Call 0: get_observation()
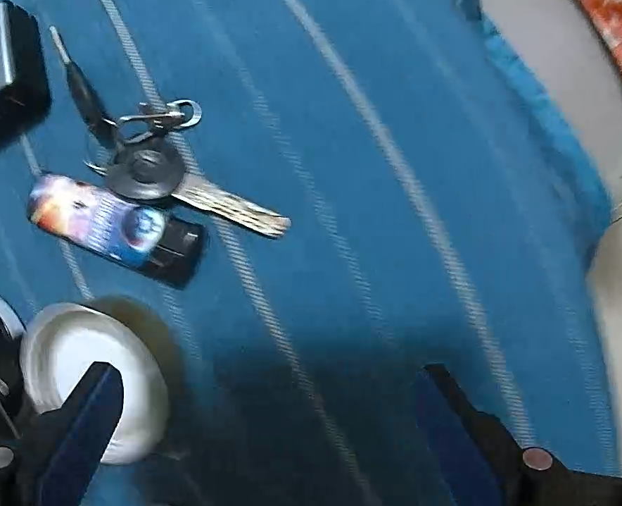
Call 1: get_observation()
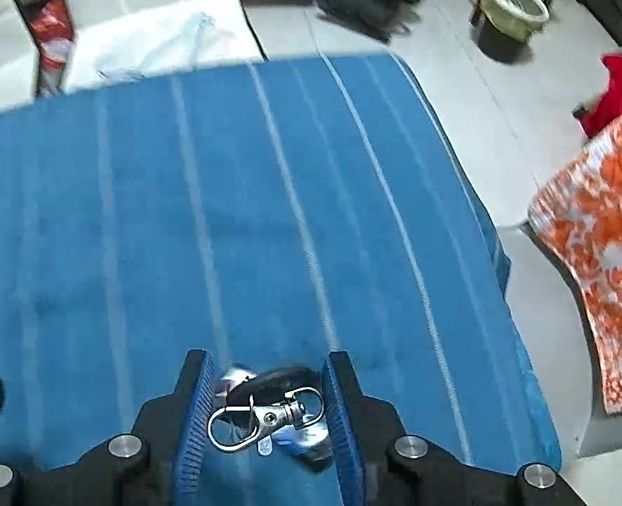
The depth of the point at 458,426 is 27.1 cm.
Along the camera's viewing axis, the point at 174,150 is 34.3 cm out.
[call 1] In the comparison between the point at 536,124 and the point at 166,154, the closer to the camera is the point at 166,154.
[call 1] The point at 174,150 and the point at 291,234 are 12.4 cm apart.
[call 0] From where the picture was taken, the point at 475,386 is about 17.5 cm away.
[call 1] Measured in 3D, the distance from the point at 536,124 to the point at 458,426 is 134.3 cm.
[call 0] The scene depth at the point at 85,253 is 18.4 cm.
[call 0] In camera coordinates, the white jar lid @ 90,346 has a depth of 16.8 cm.
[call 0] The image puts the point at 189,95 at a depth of 17.6 cm.
